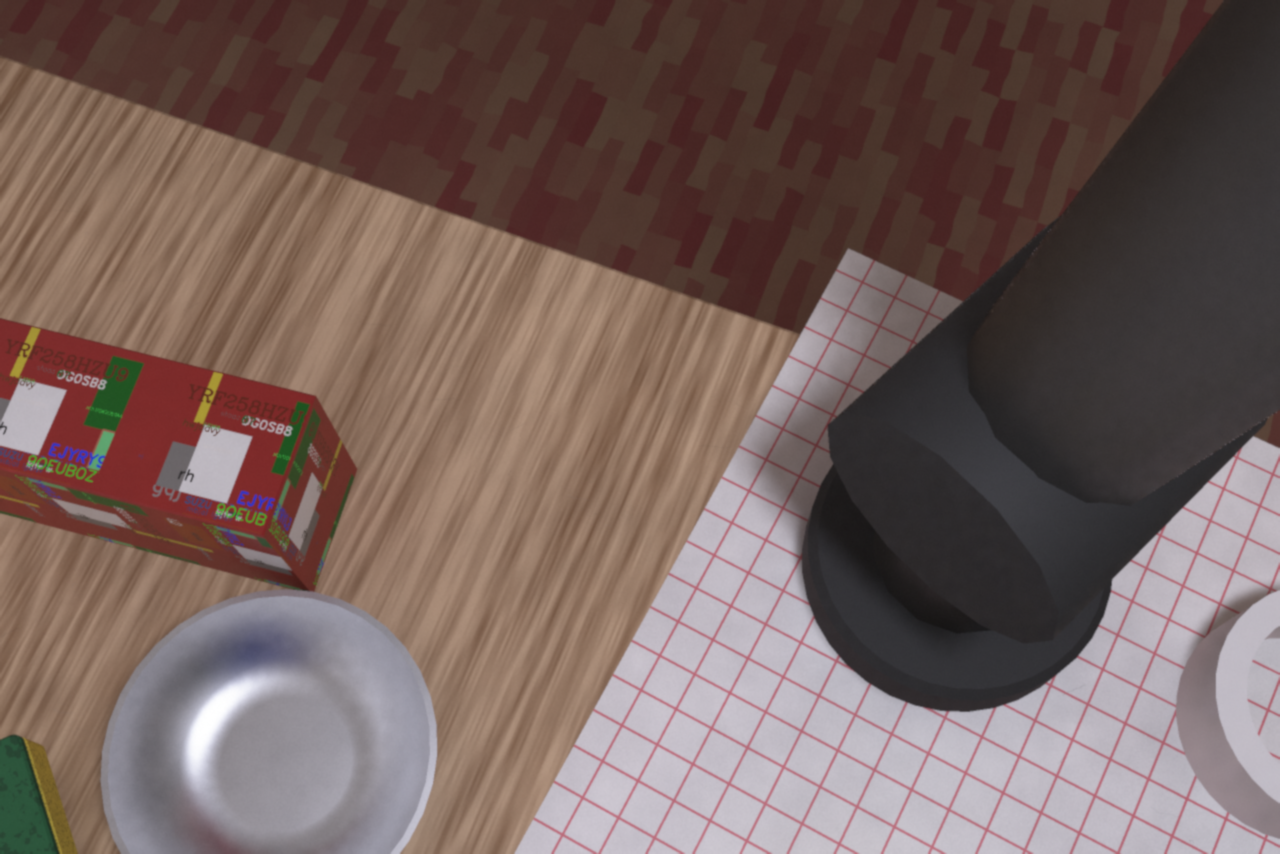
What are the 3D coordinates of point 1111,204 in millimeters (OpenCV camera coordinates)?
(109, -51, 335)

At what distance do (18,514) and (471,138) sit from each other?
1094 millimetres

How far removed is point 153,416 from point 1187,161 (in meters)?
0.432

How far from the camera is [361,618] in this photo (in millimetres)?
621

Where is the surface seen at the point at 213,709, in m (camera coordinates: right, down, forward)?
(-0.186, 0.123, 0.634)

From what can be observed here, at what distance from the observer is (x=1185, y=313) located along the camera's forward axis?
1.057 ft

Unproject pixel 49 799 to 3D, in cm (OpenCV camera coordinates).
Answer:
(-24.9, 15.7, 61.1)

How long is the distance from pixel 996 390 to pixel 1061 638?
22.3 cm

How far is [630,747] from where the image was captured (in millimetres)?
631

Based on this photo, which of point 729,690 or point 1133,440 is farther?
point 729,690

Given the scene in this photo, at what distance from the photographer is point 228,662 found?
2.084 feet

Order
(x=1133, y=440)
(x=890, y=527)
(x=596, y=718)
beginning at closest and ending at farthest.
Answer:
1. (x=1133, y=440)
2. (x=890, y=527)
3. (x=596, y=718)

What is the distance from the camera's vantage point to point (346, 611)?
62.2cm

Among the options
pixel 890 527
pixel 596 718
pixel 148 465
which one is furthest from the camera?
pixel 596 718

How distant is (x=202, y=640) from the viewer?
62.7cm

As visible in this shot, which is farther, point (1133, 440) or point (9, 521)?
point (9, 521)

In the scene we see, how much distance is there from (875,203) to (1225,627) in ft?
3.583

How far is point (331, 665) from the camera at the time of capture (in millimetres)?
638

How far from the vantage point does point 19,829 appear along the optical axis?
0.594 metres

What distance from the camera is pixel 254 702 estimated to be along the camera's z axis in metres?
0.637

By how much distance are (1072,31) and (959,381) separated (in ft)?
4.676

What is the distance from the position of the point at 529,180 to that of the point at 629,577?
1.073 m
